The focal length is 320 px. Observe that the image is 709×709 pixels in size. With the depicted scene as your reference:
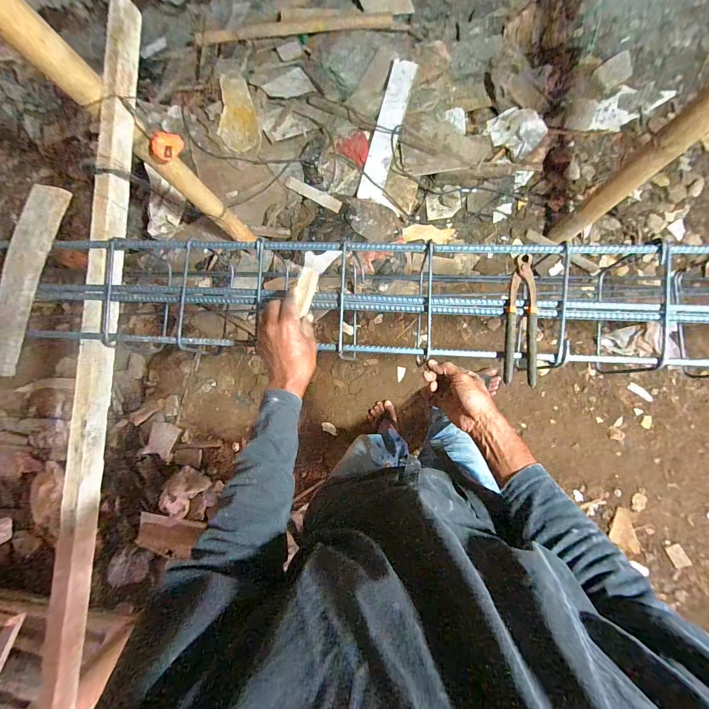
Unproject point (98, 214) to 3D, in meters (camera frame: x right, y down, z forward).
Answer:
(-0.521, -0.285, 0.660)

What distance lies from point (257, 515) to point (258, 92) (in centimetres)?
160.6

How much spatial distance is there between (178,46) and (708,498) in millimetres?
2895

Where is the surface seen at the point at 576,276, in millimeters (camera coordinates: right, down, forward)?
(838, -293, 1221)

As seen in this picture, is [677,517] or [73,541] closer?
[73,541]

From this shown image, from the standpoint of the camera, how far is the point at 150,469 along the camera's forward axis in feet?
4.994

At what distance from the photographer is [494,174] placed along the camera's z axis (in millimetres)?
1333

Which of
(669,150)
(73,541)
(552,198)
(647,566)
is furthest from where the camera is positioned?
(552,198)

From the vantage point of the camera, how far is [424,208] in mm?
1377

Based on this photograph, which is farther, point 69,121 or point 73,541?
point 69,121

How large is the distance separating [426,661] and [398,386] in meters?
1.132

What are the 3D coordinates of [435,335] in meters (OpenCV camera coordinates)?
(0.334, -0.076, 1.330)

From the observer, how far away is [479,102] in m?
1.380

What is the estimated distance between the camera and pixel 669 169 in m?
1.251

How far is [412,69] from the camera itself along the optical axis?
1.314 metres

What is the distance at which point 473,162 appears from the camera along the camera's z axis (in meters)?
1.328

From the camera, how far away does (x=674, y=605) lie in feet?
3.456

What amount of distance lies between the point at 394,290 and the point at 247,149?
831 millimetres

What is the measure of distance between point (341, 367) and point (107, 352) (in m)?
0.848

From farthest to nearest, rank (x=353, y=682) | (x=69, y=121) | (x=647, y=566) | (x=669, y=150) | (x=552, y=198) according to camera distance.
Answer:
(x=69, y=121) → (x=552, y=198) → (x=647, y=566) → (x=669, y=150) → (x=353, y=682)

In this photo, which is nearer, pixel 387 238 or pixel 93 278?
pixel 93 278

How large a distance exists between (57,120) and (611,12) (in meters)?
2.508

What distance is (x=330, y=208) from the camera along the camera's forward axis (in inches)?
52.51
